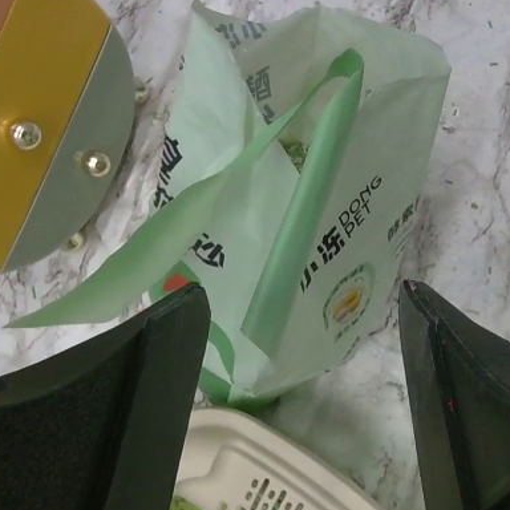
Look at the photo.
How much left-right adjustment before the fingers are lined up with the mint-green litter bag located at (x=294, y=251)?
Left 0.3cm.
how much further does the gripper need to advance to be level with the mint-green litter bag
1.7cm.
